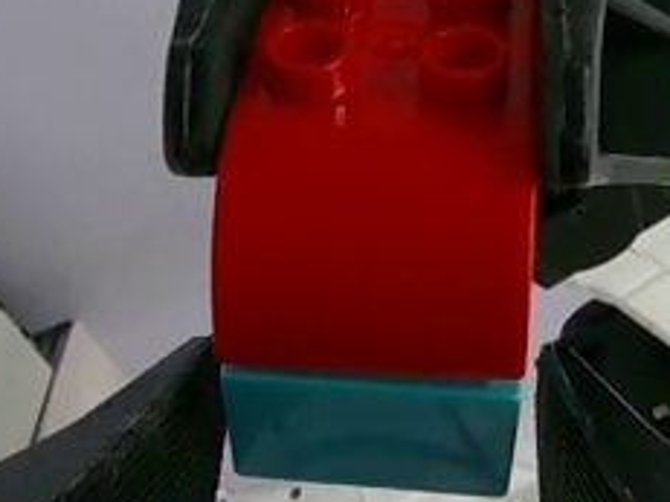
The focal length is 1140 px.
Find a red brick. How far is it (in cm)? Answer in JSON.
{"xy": [372, 219], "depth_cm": 10.9}
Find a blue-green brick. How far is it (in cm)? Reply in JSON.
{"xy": [366, 428], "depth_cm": 12.1}
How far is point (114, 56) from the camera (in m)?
0.739
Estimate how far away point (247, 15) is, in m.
0.121
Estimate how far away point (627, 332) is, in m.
0.542
